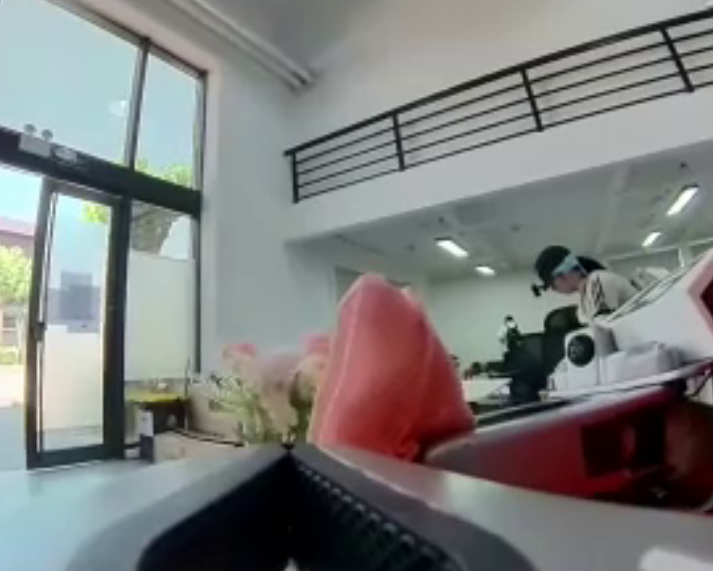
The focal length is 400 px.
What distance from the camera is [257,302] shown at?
472.2 centimetres

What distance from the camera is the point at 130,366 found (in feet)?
11.164

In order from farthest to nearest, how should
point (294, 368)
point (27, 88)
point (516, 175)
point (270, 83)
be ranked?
point (270, 83), point (516, 175), point (27, 88), point (294, 368)

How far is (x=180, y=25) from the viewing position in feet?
12.627

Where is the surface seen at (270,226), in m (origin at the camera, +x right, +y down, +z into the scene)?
(-1.104, -0.770, 5.041)

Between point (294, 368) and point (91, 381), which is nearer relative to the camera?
point (294, 368)

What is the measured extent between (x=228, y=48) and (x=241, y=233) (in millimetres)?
2532

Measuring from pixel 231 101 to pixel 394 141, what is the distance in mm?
2132

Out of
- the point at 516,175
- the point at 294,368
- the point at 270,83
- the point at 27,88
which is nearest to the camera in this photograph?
the point at 294,368

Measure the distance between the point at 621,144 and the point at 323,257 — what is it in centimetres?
406.5

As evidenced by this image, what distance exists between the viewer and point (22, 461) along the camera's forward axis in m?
2.377

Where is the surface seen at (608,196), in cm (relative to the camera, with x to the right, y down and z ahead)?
(314.4, -103.3, 459.1)

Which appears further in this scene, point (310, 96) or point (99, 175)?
point (310, 96)

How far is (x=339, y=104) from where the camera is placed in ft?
16.936

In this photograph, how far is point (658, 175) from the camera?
3970mm

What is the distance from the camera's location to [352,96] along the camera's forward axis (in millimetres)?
5074

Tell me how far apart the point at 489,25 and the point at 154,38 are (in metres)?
4.030

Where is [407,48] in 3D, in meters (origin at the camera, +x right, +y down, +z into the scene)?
(0.746, -3.041, 4.713)

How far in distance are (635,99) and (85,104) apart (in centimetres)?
562.7

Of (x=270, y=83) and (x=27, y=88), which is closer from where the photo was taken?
(x=27, y=88)

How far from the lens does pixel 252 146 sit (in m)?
4.855

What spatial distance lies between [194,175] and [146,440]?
2.995 metres

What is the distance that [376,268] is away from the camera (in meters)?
6.872
